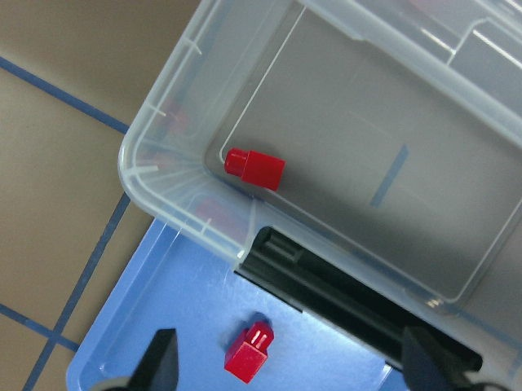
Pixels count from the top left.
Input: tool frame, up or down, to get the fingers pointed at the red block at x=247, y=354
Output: It's down in the gripper's frame.
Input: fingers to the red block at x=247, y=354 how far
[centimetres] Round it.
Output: Around 26 cm, I'd say.
